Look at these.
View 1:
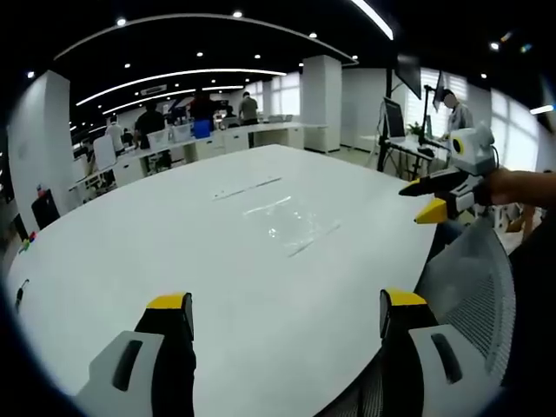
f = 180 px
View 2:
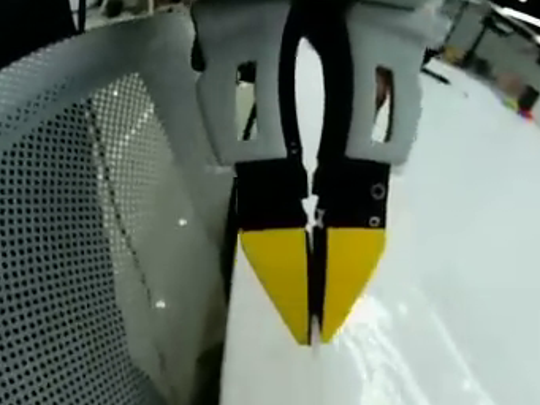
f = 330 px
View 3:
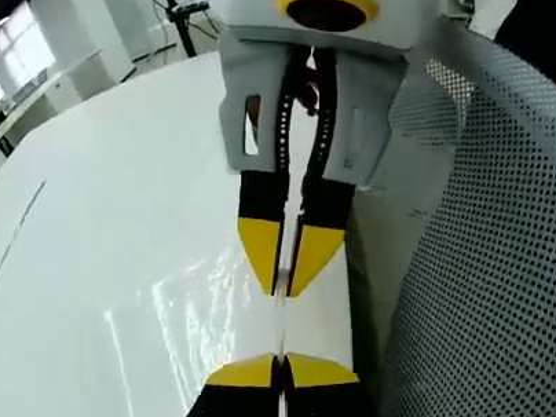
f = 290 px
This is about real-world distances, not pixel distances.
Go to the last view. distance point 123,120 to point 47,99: 115.5 in.
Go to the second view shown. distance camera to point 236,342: 7.6 in.
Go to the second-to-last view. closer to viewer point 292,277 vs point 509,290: Point 292,277.
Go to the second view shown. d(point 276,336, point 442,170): 15.9 in.
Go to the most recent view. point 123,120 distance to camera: 20.3 in.
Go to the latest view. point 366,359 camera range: 7.3 in.
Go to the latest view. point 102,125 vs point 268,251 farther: Point 102,125.
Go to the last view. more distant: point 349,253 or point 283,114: Point 349,253.
